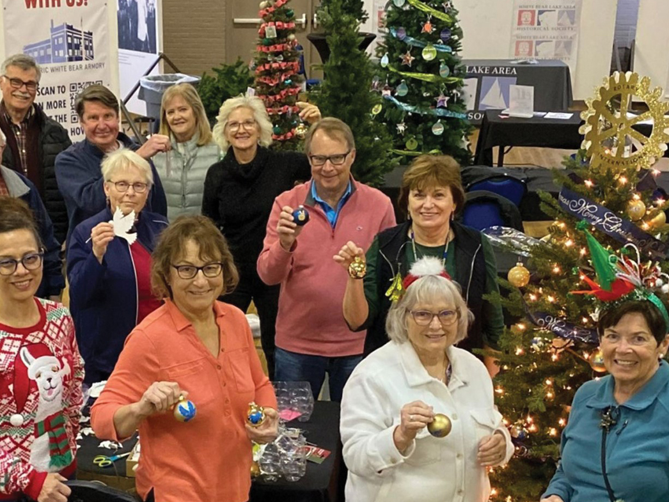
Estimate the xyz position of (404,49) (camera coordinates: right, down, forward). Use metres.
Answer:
(0.56, -1.61, 7.23)

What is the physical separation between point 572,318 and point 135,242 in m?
1.54

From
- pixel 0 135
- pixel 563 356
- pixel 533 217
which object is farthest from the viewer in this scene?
pixel 533 217

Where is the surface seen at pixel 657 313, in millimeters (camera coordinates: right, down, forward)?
(801, 154, 2258)

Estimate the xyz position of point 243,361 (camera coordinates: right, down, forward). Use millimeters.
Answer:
(-256, 311, 2528)

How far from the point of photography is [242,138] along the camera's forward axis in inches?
147

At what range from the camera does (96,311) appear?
3254 millimetres

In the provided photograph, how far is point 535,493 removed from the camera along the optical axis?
9.44ft

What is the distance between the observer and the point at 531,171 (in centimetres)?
703

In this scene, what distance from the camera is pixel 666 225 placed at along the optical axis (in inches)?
112

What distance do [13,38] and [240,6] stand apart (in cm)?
576

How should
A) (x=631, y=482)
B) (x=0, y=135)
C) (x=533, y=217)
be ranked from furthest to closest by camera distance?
(x=533, y=217), (x=0, y=135), (x=631, y=482)

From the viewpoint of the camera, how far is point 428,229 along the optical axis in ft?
9.75

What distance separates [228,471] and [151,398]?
366 millimetres

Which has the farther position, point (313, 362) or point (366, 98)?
point (366, 98)

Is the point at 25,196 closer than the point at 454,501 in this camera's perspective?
No

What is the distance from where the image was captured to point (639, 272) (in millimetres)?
2559

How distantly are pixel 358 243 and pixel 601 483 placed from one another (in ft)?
4.45

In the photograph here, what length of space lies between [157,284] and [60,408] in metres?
0.44

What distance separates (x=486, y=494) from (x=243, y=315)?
847mm

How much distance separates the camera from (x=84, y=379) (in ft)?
10.9

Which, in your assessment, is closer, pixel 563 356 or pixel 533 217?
pixel 563 356

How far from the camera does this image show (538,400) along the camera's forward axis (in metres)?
2.79
